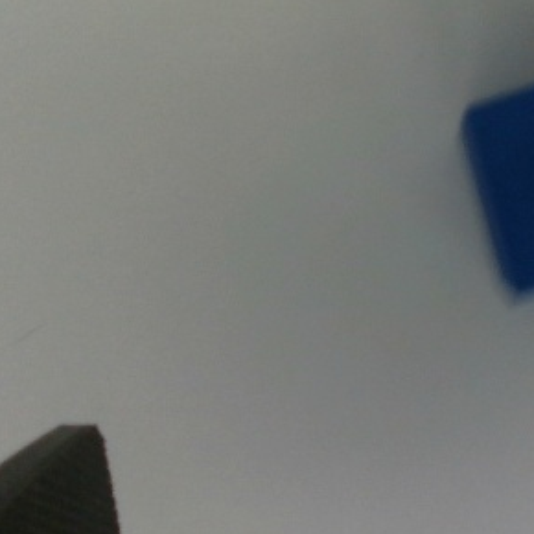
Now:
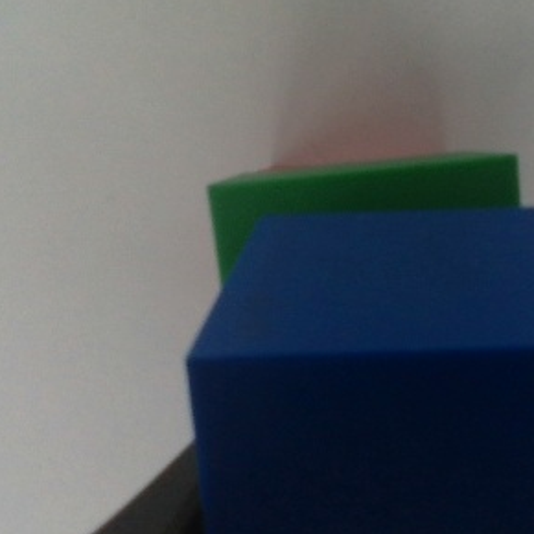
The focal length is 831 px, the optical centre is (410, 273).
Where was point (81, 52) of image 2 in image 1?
out of view
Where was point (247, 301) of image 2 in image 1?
on the gripper
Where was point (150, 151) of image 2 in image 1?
out of view
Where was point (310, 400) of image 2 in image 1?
moved
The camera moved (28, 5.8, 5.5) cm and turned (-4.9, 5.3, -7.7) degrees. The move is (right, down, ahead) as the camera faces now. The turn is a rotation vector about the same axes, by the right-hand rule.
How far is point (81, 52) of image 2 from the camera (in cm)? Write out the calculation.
In image 1: out of view, so can't triangulate
Depth by eye ≈ 22.2 cm
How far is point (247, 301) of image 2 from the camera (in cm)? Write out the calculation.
In image 1: it moves with the camera, so can't triangulate
Depth by eye ≈ 10.1 cm
